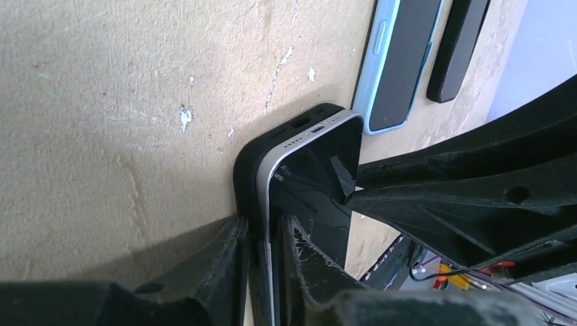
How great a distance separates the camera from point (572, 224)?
13.7 cm

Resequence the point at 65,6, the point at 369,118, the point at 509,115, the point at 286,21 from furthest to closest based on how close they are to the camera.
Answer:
the point at 369,118 → the point at 509,115 → the point at 286,21 → the point at 65,6

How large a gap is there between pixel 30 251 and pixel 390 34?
180 mm

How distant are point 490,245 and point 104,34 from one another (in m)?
0.189

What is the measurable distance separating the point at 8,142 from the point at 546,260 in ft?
0.723

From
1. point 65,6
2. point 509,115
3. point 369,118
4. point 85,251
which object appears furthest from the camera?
point 369,118

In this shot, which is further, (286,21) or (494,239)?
(494,239)

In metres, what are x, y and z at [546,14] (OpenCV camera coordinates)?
(0.453, -0.261, 0.587)

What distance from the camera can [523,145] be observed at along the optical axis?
0.156 metres

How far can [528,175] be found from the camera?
0.468 ft

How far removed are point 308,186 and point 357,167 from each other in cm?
4.1

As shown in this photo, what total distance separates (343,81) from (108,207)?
0.132 m

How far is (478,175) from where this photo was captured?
6.85 inches

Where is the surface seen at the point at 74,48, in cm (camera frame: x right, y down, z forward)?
(-5.2, -2.8, 7.9)

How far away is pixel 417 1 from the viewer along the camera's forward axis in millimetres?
191

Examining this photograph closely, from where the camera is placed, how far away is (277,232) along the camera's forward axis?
0.445ft

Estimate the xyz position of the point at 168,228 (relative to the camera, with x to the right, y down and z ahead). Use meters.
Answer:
(-0.044, 0.024, 0.121)

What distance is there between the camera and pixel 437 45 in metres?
0.285

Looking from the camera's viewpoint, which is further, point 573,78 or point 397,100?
point 397,100

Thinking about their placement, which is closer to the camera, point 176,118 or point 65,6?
point 65,6

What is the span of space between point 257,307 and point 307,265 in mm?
106

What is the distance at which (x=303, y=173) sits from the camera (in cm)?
14.8

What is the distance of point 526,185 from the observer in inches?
5.56
